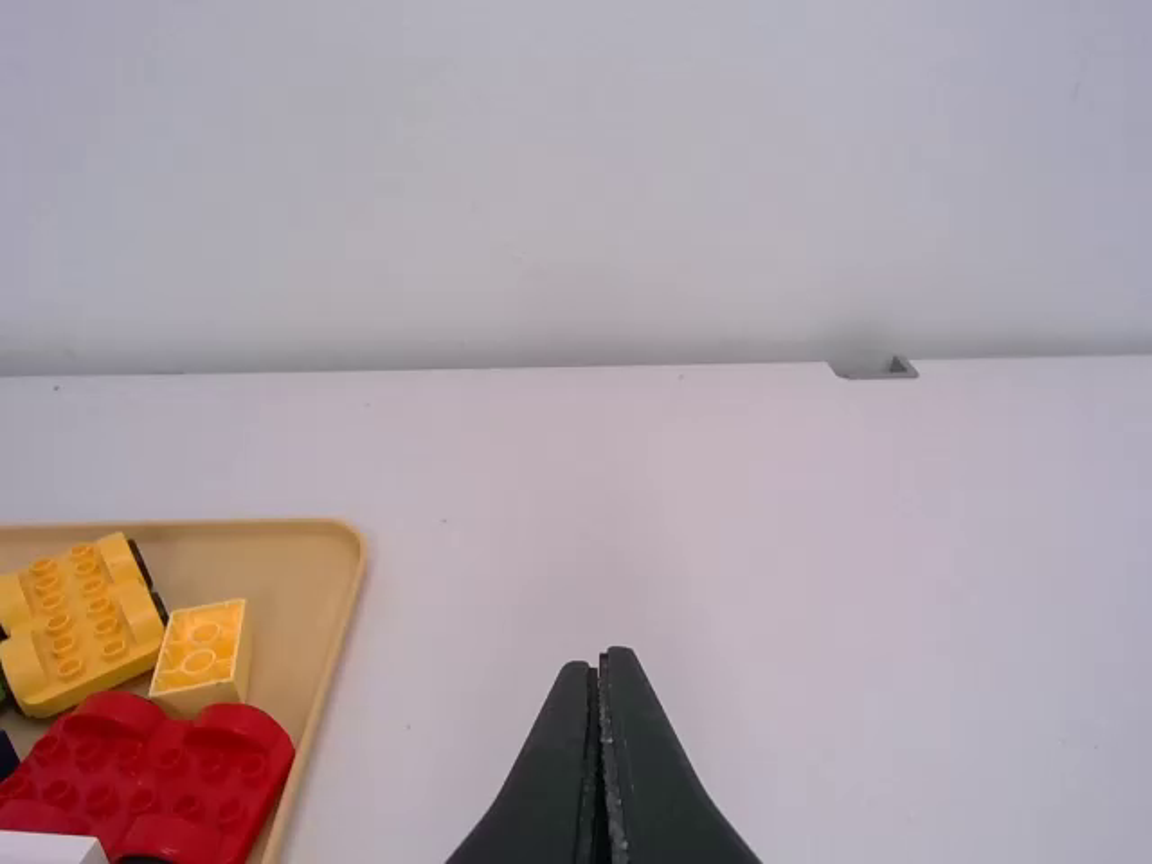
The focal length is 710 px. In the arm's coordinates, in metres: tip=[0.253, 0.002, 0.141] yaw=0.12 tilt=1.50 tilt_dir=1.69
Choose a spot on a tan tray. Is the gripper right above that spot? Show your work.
Tan tray: pixel (285, 573)
Where the gripper would land: below the picture
Offset right in the picture ≈ -0.162 m
Offset up in the picture ≈ 0.217 m
Picture right, in the arm's axes = (cos(yaw), sin(yaw)) = (cos(0.12), sin(0.12)) = (0.993, 0.120)
Picture up, in the arm's axes = (-sin(yaw), cos(yaw)) = (-0.120, 0.993)
Move = offset right × picture right + offset up × picture up = -0.162 × (0.993, 0.120) + 0.217 × (-0.120, 0.993) = (-0.187, 0.196) m
Goal = tip + move = (0.253, 0.002) + (-0.187, 0.196) = (0.066, 0.198) m
Length of the move = √((-0.187)² + 0.196²) = 0.271 m
Lined up (within 0.02 m)? 0.271 ≥ 0.02, so no
